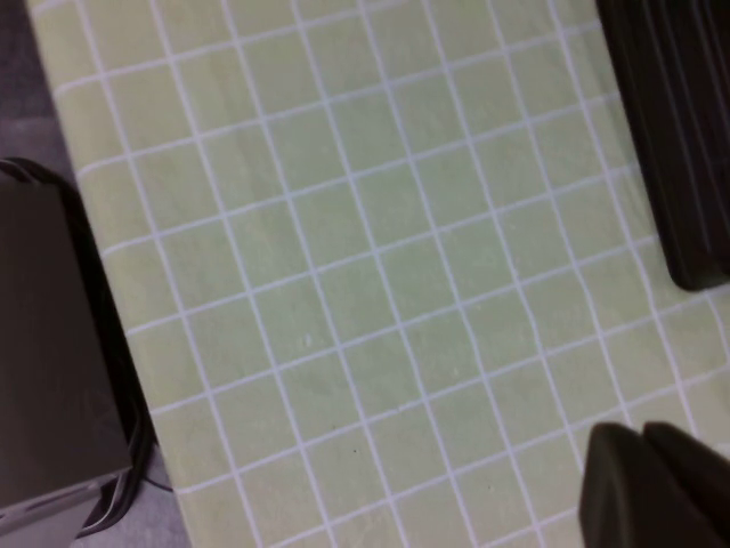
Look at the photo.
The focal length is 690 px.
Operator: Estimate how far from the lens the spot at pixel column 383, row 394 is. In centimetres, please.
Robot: 41.3 centimetres.
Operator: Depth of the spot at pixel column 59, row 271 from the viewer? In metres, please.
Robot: 1.007 metres.
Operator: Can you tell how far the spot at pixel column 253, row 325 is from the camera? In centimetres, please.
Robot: 40.3 centimetres.
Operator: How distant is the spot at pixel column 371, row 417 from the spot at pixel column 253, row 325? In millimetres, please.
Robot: 88 millimetres.
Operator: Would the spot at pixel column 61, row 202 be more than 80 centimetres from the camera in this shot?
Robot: Yes.
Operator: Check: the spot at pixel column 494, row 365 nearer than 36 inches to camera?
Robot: Yes.
